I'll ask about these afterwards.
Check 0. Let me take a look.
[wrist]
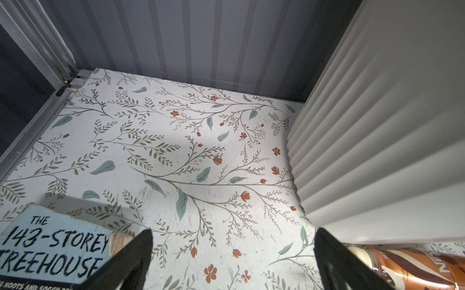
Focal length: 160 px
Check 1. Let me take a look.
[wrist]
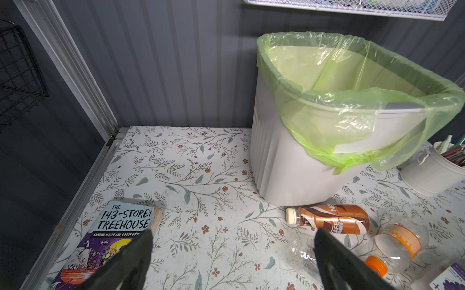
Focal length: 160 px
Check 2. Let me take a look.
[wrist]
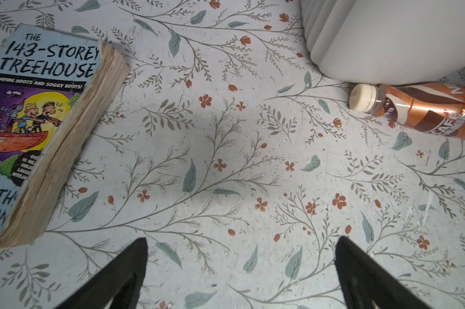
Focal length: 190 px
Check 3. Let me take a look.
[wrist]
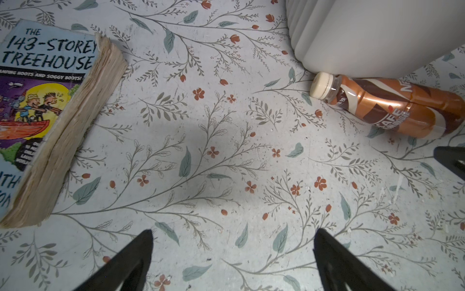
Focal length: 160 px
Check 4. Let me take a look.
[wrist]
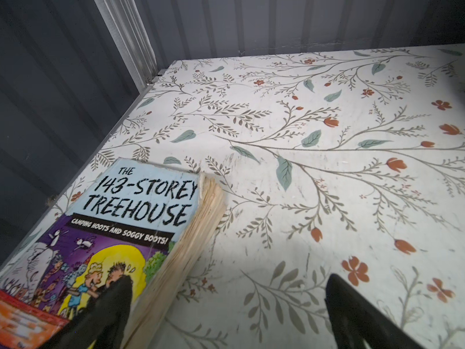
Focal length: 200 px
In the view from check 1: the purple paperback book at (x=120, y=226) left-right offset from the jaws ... 23 centimeters left
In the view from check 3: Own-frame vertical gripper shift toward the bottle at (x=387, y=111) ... up
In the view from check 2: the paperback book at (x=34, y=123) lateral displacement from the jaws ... 20 centimeters left
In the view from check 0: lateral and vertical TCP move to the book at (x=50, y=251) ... 19 centimeters left and 8 centimeters down
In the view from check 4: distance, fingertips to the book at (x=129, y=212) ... 10 centimeters
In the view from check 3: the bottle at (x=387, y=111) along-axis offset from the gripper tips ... 14 centimeters
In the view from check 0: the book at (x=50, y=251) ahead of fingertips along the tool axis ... 5 centimeters
